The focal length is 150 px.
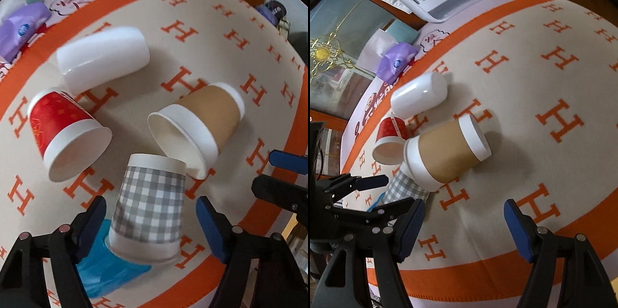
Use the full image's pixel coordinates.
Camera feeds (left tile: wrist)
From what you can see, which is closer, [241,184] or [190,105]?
[190,105]

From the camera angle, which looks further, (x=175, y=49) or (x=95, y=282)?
(x=175, y=49)

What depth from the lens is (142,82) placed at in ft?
0.566

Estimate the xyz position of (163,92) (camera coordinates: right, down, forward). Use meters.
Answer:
(0.013, -0.075, 0.175)

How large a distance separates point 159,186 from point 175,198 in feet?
0.056

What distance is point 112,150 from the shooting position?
0.166 m

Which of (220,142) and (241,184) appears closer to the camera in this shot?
(220,142)

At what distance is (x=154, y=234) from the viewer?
102mm

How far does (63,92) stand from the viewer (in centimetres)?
12.6

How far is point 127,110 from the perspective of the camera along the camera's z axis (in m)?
0.170

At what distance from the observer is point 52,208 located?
0.508 feet

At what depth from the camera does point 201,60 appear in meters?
0.183

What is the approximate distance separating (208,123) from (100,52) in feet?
0.392

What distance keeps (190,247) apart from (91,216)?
5.90 inches

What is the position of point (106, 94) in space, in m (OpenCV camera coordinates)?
(-0.056, -0.071, 0.168)

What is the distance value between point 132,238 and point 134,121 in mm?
122

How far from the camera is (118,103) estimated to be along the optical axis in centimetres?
16.9
